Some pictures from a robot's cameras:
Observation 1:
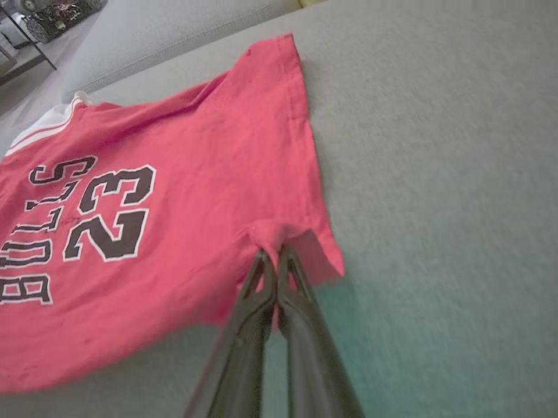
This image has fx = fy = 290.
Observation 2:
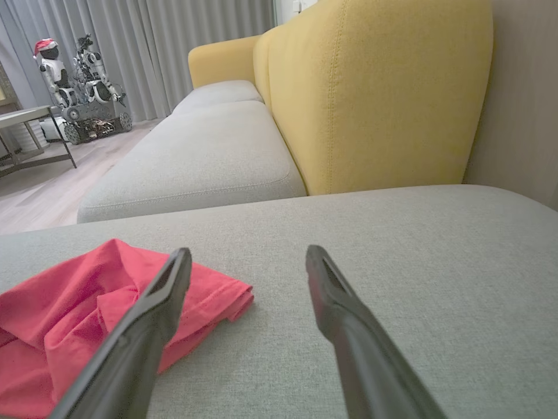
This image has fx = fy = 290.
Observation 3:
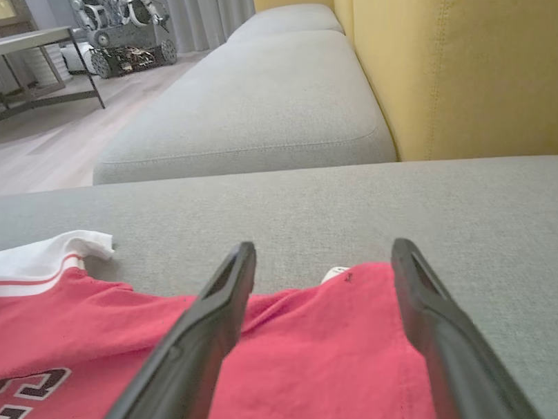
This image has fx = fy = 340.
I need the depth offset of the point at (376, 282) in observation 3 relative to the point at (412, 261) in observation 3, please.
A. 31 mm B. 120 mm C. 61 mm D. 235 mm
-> B
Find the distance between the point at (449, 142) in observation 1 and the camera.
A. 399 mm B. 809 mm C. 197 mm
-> C
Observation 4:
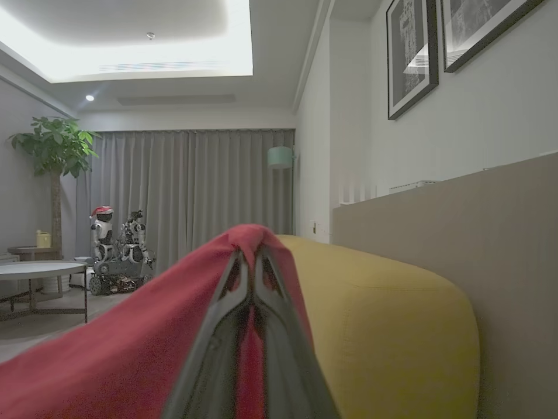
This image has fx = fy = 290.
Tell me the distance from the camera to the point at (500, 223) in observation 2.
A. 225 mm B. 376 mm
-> B
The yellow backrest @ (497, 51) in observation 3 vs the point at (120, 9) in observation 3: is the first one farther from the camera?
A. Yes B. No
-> B
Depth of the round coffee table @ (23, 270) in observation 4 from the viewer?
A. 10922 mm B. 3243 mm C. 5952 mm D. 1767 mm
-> D
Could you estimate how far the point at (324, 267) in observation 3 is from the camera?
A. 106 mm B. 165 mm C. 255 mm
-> C
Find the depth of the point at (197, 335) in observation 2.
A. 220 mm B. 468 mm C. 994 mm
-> A
